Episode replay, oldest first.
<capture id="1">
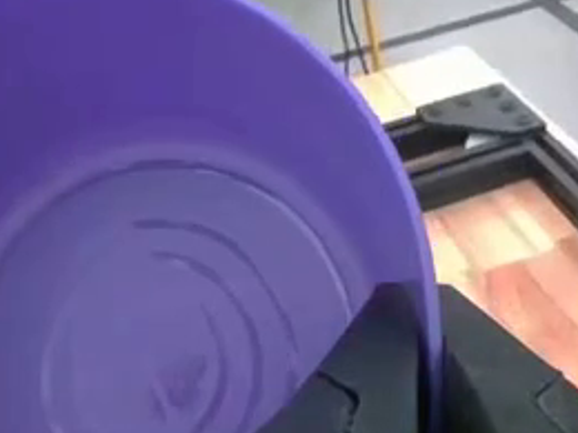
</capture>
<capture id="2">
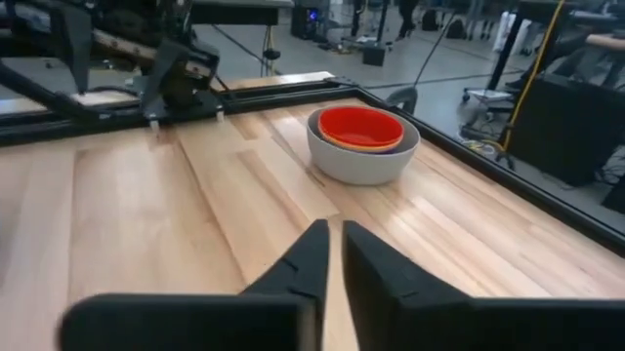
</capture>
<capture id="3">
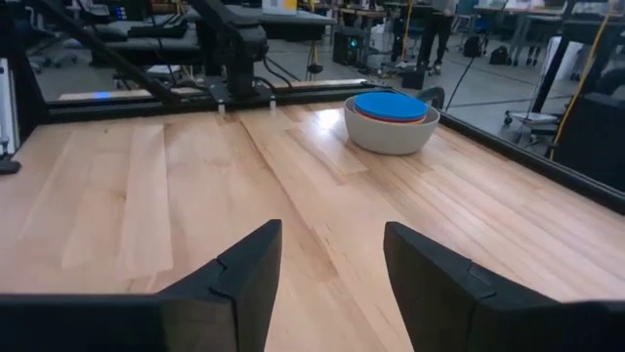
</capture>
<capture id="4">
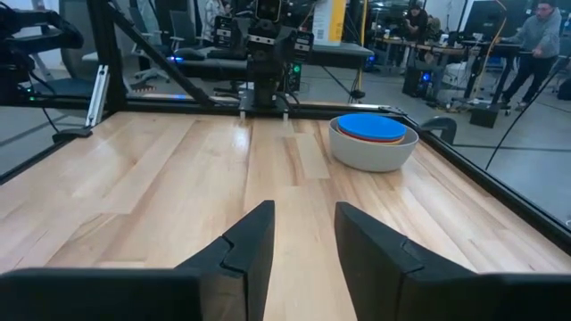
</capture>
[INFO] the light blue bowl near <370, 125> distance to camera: 52.0 cm
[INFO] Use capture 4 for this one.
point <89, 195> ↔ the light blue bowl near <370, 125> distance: 45.2 cm
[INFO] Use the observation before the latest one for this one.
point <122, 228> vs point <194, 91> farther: Point <194, 91>
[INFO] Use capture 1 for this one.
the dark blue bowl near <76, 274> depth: 14.6 cm
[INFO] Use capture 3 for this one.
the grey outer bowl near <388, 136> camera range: 48.9 cm
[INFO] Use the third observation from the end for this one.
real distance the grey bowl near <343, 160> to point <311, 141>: 5.7 cm
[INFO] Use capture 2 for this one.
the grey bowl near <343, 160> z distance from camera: 40.2 cm
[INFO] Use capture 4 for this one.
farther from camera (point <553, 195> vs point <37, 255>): Point <553, 195>
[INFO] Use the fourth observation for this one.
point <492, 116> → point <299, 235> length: 435.6 cm
